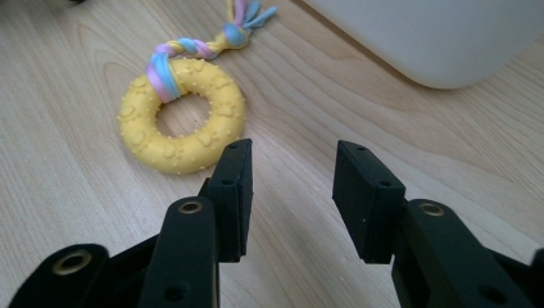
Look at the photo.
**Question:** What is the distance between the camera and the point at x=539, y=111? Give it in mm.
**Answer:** About 163 mm

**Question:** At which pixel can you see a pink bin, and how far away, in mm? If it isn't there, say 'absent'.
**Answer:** absent

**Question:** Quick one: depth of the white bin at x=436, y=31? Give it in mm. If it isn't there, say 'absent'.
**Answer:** About 129 mm

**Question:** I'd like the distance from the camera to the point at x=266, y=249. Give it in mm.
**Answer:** About 137 mm

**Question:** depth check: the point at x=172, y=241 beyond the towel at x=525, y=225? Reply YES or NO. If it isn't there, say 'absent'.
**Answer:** absent

